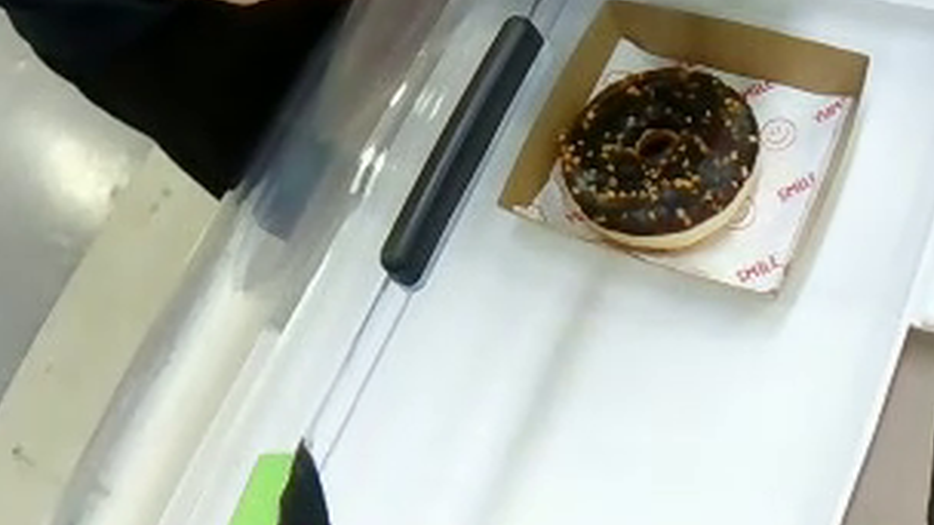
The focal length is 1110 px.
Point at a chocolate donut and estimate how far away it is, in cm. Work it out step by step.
Position in the image: (659, 158)
Edges: (560, 158), (757, 158)
Apparent size = 757 − 560 = 197 px
True size ≈ 9.2 cm
Depth = focal length × true size / apparent size = 1110 × 9.2 / 197 = 51.8 cm
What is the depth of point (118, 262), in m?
1.763
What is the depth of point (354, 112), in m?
0.560
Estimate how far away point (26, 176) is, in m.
1.933
